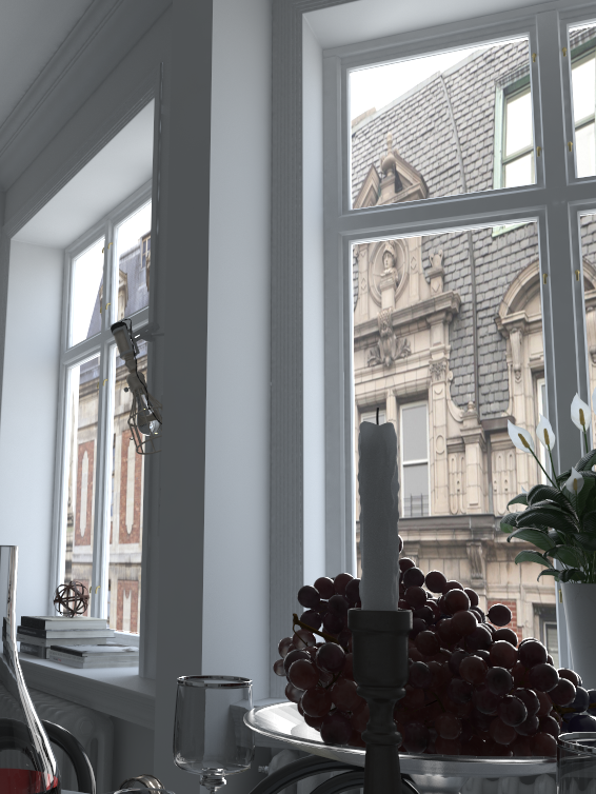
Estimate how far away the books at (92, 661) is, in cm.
341.2
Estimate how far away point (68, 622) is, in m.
3.745
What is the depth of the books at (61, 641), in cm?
374.8
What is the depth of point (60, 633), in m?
3.735
